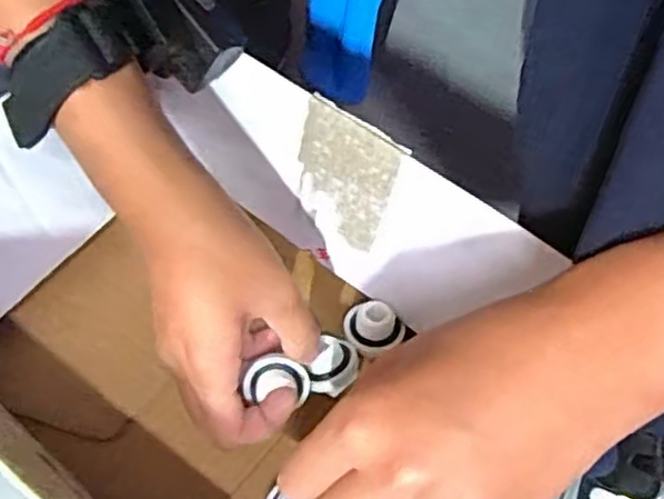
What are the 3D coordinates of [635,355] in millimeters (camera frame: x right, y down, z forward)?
(92, 32, 217)

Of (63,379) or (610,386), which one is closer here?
(610,386)

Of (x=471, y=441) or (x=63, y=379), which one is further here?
(x=63, y=379)

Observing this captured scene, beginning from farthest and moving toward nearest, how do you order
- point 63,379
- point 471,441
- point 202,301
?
point 63,379 → point 202,301 → point 471,441

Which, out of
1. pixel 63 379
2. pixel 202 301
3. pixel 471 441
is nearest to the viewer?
pixel 471 441

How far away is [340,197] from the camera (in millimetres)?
364

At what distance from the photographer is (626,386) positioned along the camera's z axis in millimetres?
218

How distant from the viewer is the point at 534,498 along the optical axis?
0.219 metres

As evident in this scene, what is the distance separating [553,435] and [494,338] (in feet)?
0.113

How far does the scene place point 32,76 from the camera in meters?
0.291

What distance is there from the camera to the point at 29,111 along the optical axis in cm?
30.8

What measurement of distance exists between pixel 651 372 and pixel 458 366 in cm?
5.9

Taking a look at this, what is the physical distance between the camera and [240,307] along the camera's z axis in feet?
1.043

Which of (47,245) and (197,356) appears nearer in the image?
(197,356)

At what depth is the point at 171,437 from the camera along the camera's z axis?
0.368 m

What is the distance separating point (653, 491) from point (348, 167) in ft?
0.658

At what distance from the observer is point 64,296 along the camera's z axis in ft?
1.316

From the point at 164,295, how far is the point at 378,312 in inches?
4.66

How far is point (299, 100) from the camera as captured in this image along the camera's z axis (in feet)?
1.135

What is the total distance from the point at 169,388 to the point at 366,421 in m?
0.191

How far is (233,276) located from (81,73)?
0.100 m

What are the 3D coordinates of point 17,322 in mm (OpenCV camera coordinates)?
(-172, 41, 390)

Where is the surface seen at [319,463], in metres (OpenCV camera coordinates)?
(-0.004, 0.071, 0.230)
